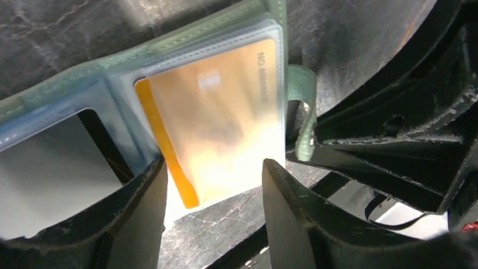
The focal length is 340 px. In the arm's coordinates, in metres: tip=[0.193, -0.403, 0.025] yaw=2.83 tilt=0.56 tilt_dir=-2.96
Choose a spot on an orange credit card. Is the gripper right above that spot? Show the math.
Orange credit card: at (218, 119)
Spot straight below the gripper: (209, 159)
Error right in the picture ≈ 0.004 m
Error up in the picture ≈ 0.021 m
Picture right, in the arm's axes = (cos(yaw), sin(yaw)) = (cos(2.83), sin(2.83)) = (-0.952, 0.307)
Picture up, in the arm's axes = (-sin(yaw), cos(yaw)) = (-0.307, -0.952)
Move = error right · picture right + error up · picture up = 0.004 · (-0.952, 0.307) + 0.021 · (-0.307, -0.952) = (-0.010, -0.019) m
New position = tip + move = (0.193, -0.403) + (-0.010, -0.019) = (0.183, -0.422) m
Distance to move = √((-0.010)² + (-0.019)²) = 0.021 m
Lined up (within 0.02 m)? 0.021 ≥ 0.02, so no
